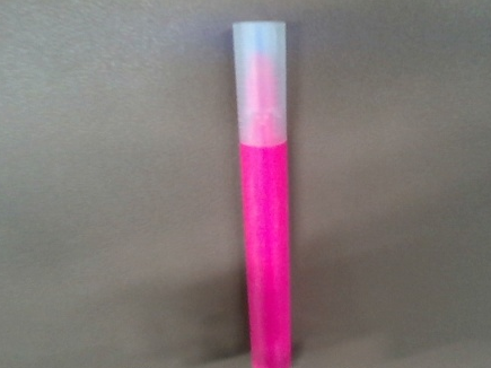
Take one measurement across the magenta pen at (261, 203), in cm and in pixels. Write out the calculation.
Physical size ≈ 1.5 cm
Edge pixels: (242, 204), (288, 203)
Apparent size = √((288 - 242)² + (204 - 203)²) = 46 px
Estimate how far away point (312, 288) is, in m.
0.171
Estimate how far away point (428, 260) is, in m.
0.167
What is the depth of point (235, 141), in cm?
14.8
